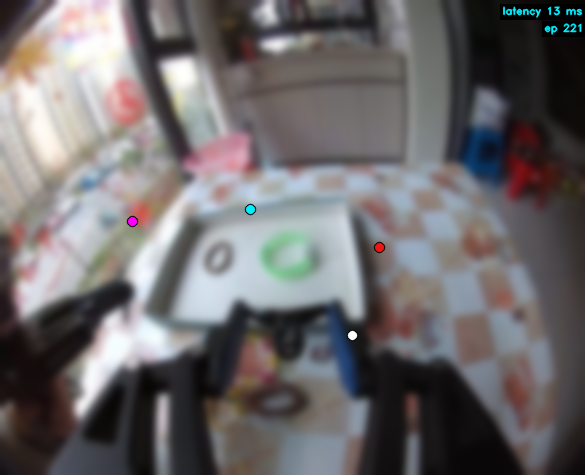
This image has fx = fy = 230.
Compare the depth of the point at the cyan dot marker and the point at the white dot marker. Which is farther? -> The point at the cyan dot marker.
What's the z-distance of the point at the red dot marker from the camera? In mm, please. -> 317 mm.
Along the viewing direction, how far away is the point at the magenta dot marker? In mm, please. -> 863 mm.
